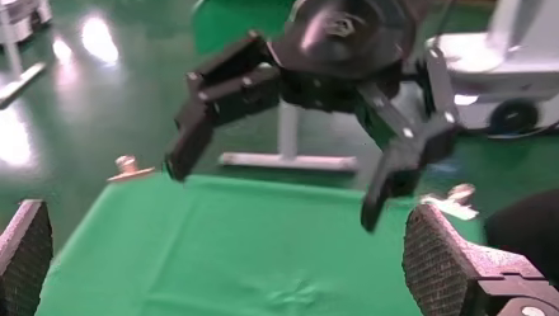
3D dist the spot at (x=501, y=126) to the spot at (x=315, y=302) - 1.9 m
the spot at (x=492, y=52) z distance from camera - 2.4 m
Distance (the spot at (x=69, y=215), the spot at (x=505, y=151)) - 1.7 m
real distance the spot at (x=165, y=41) to the spot at (x=516, y=93) - 2.1 m
